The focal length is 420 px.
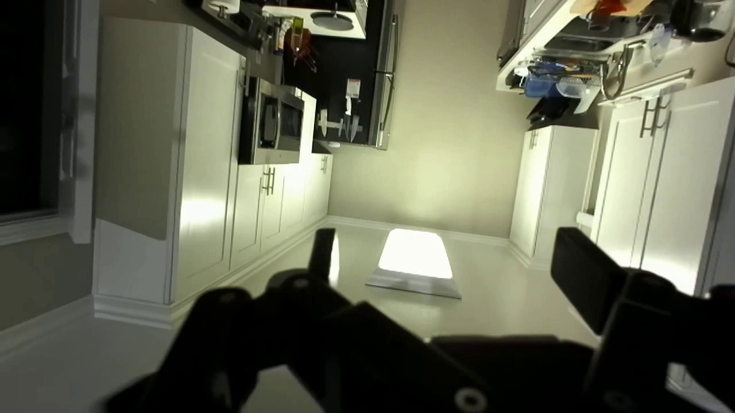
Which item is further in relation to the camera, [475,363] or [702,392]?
[702,392]

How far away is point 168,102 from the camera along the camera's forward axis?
60.56 inches

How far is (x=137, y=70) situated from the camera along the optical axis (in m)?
1.54

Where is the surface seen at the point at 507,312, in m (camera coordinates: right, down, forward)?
(0.750, 0.573, 2.300)

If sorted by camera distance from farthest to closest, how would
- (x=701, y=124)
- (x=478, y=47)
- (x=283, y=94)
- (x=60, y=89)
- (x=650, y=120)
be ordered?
(x=478, y=47)
(x=283, y=94)
(x=650, y=120)
(x=701, y=124)
(x=60, y=89)

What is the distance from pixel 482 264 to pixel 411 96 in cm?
185.9

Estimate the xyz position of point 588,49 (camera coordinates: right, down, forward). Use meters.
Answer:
(1.638, -1.192, 3.163)

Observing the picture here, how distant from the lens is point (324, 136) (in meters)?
3.59

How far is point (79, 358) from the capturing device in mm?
1303

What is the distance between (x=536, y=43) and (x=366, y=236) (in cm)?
202.8

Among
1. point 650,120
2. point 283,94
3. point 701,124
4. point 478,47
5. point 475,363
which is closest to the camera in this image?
point 475,363

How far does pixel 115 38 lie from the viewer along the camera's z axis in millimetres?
1536

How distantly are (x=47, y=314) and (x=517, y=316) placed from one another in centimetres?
204.6

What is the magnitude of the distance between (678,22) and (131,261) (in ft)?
8.19

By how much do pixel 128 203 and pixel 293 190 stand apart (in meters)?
1.51

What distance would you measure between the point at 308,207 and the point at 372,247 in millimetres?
670

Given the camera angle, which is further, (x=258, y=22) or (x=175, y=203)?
(x=258, y=22)

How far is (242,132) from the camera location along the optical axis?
2.03m

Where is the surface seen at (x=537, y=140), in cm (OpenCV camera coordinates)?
(150.9, -60.7, 378.9)

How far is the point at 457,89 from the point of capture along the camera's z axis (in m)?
4.20

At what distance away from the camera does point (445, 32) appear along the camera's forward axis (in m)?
4.16

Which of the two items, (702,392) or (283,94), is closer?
(702,392)

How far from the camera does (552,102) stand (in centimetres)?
363.9
